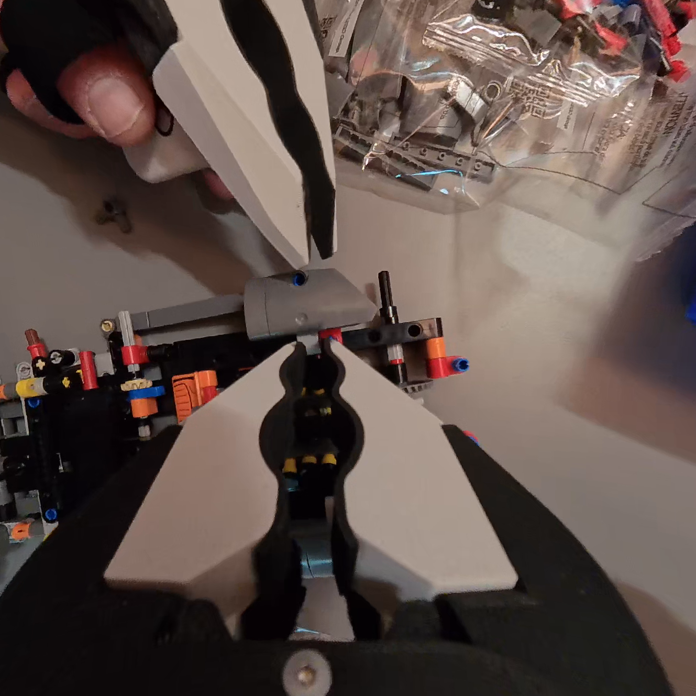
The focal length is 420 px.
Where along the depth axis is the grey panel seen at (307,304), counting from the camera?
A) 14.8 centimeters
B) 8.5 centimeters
A
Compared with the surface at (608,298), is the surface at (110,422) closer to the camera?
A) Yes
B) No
A
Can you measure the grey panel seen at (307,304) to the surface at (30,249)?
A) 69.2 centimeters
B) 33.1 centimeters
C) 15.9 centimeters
C
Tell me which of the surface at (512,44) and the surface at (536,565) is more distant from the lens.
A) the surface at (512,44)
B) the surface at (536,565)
A
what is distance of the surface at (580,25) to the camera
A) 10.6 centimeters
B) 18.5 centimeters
B
